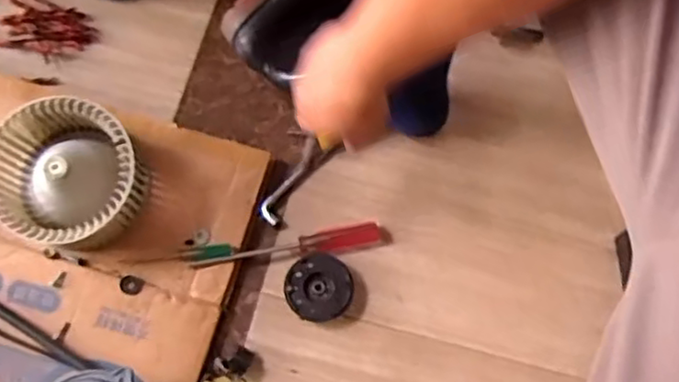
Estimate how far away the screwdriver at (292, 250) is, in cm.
71.3
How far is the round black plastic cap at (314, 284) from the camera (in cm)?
70.0
